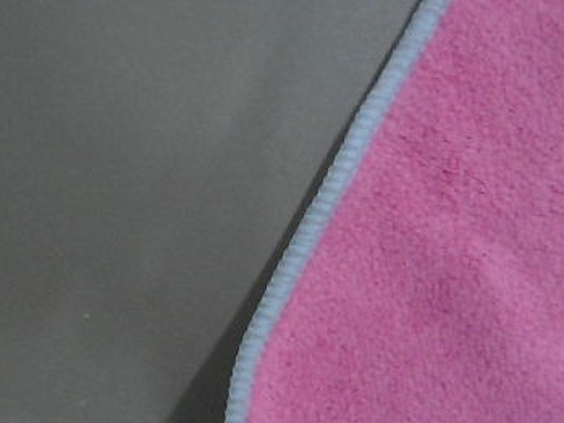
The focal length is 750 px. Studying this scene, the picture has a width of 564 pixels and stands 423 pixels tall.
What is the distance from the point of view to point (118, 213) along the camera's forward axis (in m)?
0.176

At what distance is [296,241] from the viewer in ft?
0.648

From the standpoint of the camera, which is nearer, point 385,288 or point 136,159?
point 136,159

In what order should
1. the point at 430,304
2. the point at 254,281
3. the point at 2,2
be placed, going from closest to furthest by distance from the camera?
the point at 2,2 → the point at 254,281 → the point at 430,304

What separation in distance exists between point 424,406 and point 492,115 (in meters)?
0.081

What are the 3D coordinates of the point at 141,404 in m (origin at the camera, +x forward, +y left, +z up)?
(0.180, 0.034, -0.047)

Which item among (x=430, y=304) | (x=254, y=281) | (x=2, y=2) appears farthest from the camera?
(x=430, y=304)

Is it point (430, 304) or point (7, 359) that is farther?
point (430, 304)

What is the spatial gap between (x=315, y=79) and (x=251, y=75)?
17 millimetres

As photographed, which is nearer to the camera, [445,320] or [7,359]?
[7,359]

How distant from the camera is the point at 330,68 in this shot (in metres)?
0.190

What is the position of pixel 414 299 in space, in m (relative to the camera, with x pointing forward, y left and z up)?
(0.207, -0.035, -0.023)

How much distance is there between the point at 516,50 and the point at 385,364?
0.093 m

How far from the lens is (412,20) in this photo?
0.203 metres

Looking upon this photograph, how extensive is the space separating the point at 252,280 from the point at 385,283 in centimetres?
3.9

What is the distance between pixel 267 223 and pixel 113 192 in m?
0.039

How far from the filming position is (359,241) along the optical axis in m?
0.203

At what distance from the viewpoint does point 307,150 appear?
19.0 centimetres

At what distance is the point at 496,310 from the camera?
212 millimetres

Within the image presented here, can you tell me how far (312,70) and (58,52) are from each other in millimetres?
63

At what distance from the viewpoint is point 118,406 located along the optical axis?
17.9 centimetres

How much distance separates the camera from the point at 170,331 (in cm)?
18.2

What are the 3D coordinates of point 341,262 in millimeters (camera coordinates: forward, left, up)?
(202, -16, -13)
